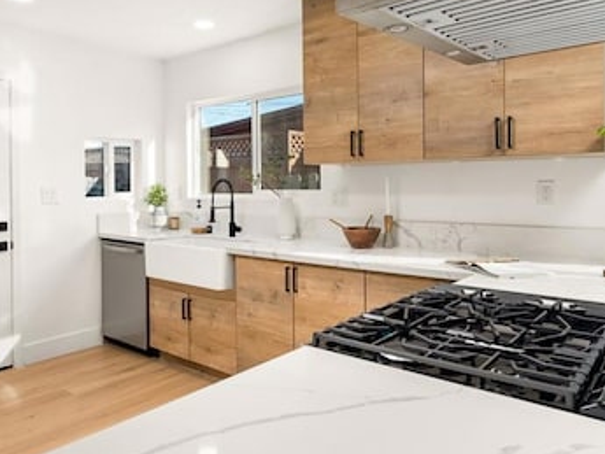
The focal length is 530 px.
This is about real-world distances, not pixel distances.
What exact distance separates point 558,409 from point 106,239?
3.80 m

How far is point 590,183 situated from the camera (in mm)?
2561

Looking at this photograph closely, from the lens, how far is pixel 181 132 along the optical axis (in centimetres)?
444

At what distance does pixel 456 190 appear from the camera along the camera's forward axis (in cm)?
299

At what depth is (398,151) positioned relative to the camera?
2802 millimetres

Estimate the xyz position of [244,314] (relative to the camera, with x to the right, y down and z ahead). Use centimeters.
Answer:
(-35, 51, 321)

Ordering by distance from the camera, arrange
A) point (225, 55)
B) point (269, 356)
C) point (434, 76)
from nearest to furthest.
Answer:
point (434, 76) < point (269, 356) < point (225, 55)

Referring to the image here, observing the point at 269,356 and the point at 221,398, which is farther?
the point at 269,356

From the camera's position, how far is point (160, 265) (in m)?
3.57

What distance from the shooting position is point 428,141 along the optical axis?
270 cm

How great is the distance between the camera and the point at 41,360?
12.6 ft

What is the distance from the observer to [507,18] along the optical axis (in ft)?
4.53

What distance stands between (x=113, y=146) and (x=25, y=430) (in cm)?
229

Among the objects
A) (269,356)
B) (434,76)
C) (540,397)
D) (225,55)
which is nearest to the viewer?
(540,397)

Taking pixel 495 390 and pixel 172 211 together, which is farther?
pixel 172 211

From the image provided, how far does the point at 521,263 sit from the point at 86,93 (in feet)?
10.9

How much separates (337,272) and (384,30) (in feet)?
4.86

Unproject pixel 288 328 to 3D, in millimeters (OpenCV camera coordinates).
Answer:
(-83, 551, 2985)

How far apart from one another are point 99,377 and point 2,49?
7.63 feet

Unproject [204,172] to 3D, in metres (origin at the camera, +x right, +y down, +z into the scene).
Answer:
(-0.84, -0.47, 4.44)

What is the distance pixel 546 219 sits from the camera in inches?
106

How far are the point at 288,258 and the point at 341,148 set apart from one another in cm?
69
